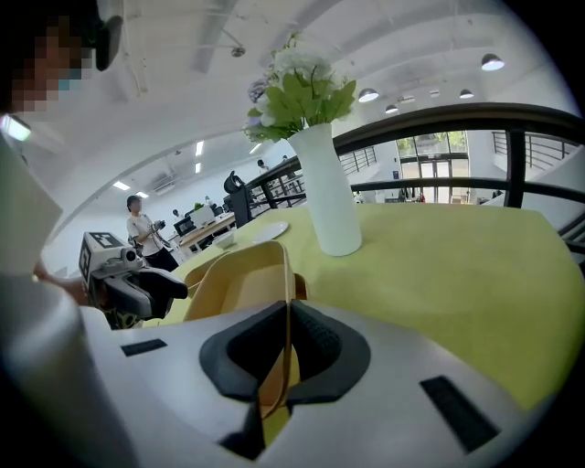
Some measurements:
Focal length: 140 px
Between the held container located at (239, 279) and the spot at (322, 254), the object deeper in the scene is the spot at (322, 254).
The spot at (238, 120) appears at a camera distance of 2126 millimeters.
In this image, the depth of the spot at (300, 120) is roughly 163 millimeters.
In the depth comparison of the spot at (189, 192) and the spot at (417, 251), the closer one is the spot at (417, 251).
